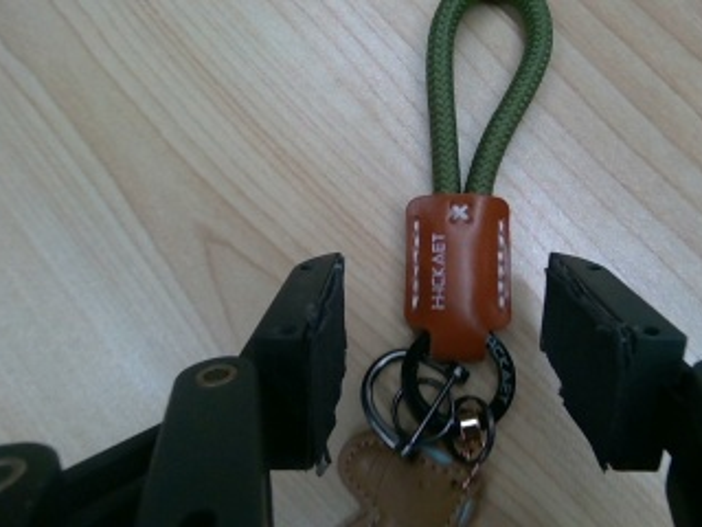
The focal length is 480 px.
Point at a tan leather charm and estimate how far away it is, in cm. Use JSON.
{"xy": [459, 273], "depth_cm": 11.2}
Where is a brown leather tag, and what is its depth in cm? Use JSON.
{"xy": [411, 492], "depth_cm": 11.3}
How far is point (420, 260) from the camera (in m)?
0.115
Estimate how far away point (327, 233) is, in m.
0.128
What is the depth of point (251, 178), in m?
0.131
